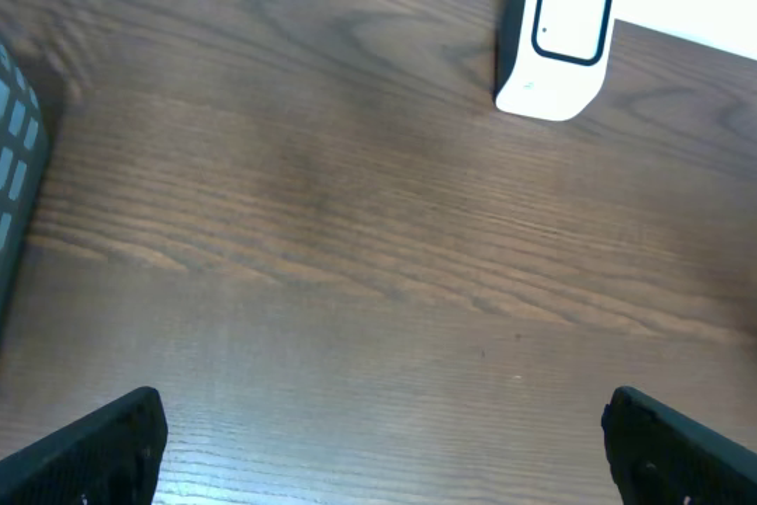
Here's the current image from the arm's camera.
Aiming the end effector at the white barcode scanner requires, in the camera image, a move up.
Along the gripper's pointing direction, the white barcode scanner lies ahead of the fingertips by 37.5cm.
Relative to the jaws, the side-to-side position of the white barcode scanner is 15.2cm right.
